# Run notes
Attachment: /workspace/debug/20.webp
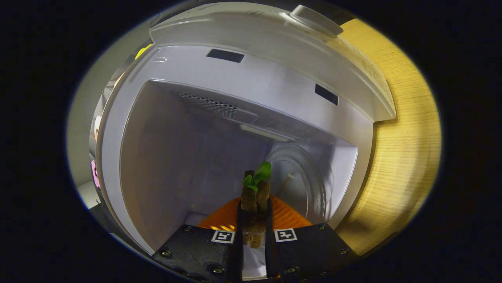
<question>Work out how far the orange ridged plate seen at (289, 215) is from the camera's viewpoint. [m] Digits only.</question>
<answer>0.093</answer>
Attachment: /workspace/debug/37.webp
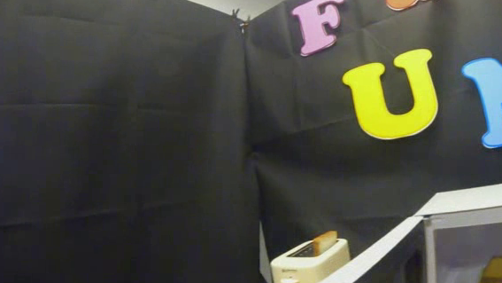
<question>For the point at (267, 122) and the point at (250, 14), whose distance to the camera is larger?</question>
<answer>point at (250, 14)</answer>
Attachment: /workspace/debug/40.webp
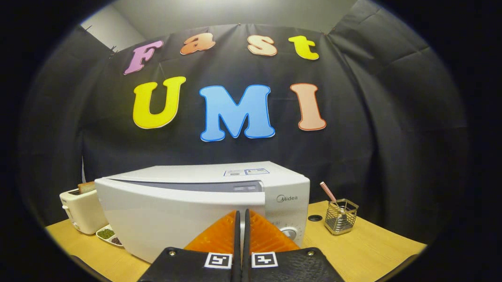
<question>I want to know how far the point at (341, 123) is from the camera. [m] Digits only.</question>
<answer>0.673</answer>
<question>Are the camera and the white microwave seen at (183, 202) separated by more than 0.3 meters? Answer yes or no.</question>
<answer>no</answer>
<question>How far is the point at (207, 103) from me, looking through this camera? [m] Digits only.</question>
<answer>0.664</answer>
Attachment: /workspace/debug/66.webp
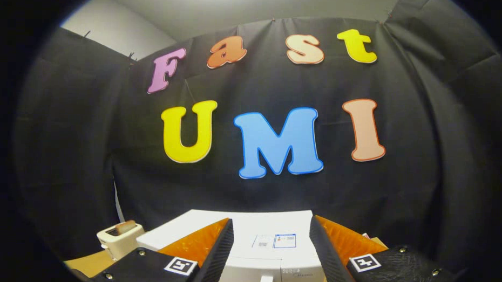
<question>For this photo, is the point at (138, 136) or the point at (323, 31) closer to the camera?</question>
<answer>point at (323, 31)</answer>
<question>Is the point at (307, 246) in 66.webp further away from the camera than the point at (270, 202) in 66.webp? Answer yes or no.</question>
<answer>no</answer>
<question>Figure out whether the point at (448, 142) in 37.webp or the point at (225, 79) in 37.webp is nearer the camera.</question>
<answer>point at (448, 142) in 37.webp</answer>
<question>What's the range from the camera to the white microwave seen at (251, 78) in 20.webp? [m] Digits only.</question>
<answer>0.066</answer>
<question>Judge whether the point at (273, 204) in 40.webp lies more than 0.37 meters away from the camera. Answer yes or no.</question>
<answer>no</answer>
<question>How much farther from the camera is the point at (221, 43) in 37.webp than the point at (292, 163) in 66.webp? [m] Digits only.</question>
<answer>0.620</answer>
